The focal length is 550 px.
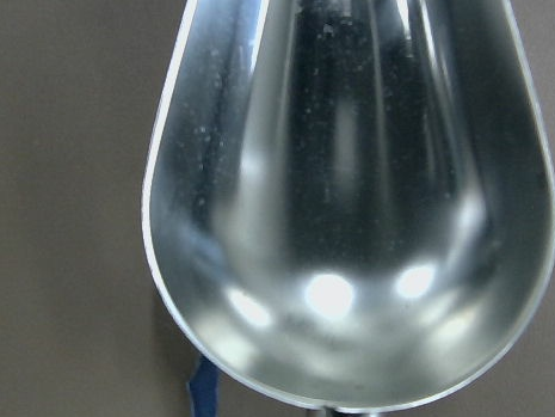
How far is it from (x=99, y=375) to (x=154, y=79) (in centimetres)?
9.5

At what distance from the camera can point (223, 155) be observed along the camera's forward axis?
0.516 feet

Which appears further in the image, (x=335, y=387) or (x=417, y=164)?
(x=417, y=164)

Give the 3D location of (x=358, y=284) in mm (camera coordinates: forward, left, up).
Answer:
(156, -23, -22)

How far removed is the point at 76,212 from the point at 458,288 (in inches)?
4.61

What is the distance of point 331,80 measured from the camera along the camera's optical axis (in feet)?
0.545

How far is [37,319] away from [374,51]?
0.133m

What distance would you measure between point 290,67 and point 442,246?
0.225 feet

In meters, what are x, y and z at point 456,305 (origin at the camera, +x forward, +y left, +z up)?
(0.145, -0.047, -0.026)

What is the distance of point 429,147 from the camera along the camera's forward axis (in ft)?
0.528

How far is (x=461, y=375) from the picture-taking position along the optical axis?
130mm

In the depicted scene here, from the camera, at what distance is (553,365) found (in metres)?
0.171

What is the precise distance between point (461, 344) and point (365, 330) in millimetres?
24

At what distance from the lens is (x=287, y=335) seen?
145mm

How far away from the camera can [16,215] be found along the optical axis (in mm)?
176

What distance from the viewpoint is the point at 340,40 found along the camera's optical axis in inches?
6.57

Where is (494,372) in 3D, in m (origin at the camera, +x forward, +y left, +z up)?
(0.172, -0.068, -0.051)

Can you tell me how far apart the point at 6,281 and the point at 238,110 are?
0.091m

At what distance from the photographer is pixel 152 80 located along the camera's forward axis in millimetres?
176

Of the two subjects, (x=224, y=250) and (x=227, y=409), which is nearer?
(x=224, y=250)
